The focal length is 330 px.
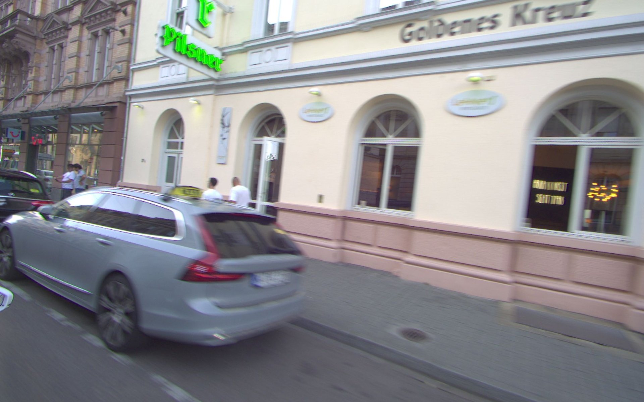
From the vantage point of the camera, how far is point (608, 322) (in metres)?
5.25

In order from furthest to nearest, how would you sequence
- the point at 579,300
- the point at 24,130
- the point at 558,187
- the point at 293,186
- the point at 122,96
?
the point at 24,130 > the point at 122,96 > the point at 558,187 > the point at 293,186 > the point at 579,300

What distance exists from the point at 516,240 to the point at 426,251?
5.22 ft

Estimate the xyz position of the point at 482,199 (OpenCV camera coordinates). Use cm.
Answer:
(296, -19, 618)

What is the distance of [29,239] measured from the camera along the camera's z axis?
162 inches

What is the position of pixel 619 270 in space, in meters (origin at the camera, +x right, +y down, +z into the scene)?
(4.77, 0.93, 5.33)

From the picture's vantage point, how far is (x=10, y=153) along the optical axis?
19.7 metres

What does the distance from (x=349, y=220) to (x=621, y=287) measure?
16.4 feet

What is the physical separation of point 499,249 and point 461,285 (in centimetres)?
91

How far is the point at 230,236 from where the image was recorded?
3.07 metres

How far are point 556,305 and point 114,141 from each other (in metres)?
14.3

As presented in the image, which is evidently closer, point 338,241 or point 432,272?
point 432,272

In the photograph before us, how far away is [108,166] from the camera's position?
12.6 m

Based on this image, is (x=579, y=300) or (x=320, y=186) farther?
(x=320, y=186)

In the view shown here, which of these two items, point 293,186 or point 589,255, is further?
point 293,186

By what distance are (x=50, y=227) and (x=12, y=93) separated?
72.6 ft

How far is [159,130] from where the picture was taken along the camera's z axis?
11720mm

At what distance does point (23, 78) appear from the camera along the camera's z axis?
18.0 metres

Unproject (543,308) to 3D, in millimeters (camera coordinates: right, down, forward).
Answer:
(3750, 1617, 5639)

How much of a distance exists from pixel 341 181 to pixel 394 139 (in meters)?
1.53

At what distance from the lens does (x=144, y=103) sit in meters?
11.9

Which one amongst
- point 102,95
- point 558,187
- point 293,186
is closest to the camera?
point 293,186

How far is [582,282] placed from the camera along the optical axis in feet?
18.2
